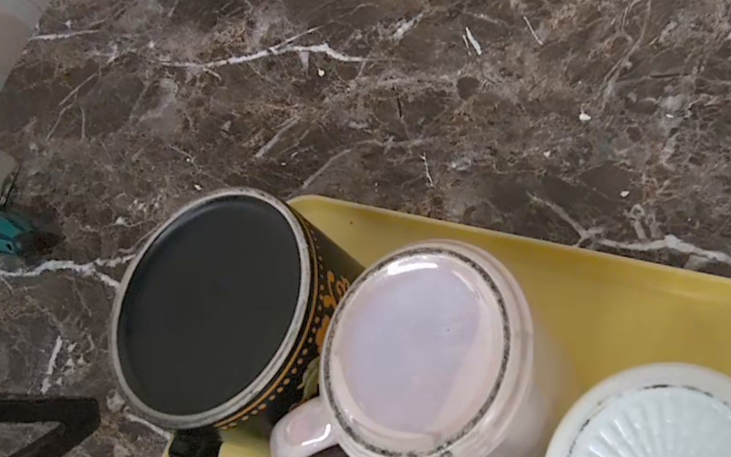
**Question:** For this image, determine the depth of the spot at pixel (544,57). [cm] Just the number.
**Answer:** 38.7

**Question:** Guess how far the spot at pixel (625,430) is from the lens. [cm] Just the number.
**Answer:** 19.0

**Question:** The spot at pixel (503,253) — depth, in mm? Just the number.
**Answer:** 336

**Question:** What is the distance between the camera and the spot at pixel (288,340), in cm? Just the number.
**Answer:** 24.6

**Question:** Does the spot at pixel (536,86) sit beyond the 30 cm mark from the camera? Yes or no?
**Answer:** yes

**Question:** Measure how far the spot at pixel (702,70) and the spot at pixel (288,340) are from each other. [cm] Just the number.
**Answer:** 27.4

